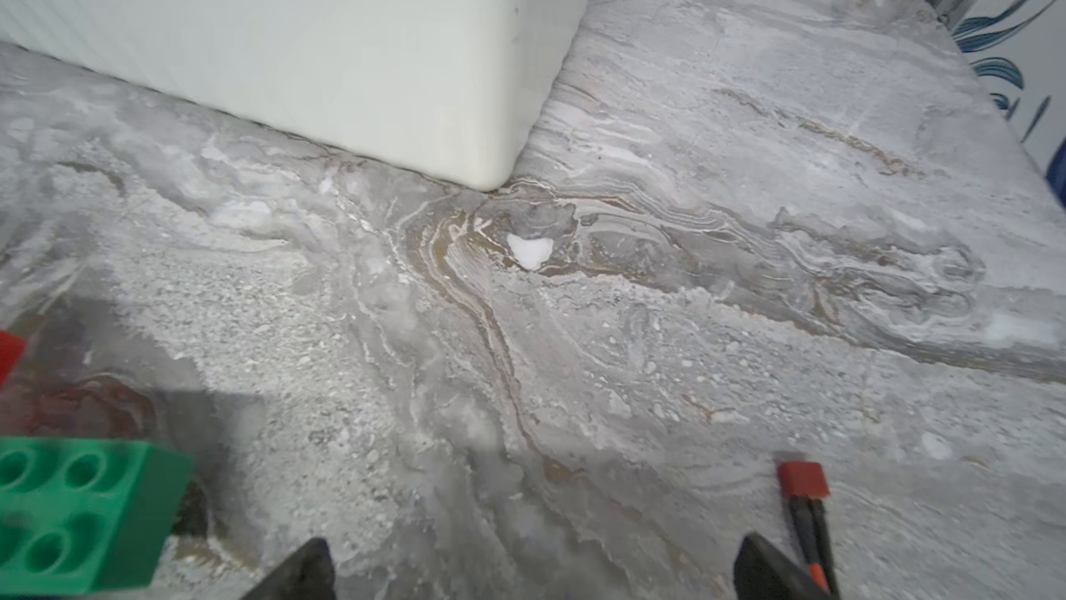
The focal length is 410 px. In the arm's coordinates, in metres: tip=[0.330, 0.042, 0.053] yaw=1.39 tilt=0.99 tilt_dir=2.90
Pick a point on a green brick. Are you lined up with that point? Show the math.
Green brick: at (66, 516)
Where the gripper would land if lowered vertically: (528, 567)
Error right in the image ~ -0.117 m
Error up in the image ~ 0.008 m
Image right, in the arm's axes = (cos(yaw), sin(yaw)) = (cos(1.39), sin(1.39)) = (0.180, 0.984)
Image up, in the arm's axes = (-sin(yaw), cos(yaw)) = (-0.984, 0.180)
Move = error right * image right + error up * image up = -0.117 * (0.180, 0.984) + 0.008 * (-0.984, 0.180) = (-0.029, -0.114) m
Goal = tip + move = (0.330, 0.042) + (-0.029, -0.114) = (0.301, -0.072) m
Distance to move = sqrt((-0.029)**2 + (-0.114)**2) = 0.118 m
Lined up (within 0.02 m)? 0.118 >= 0.02, so no
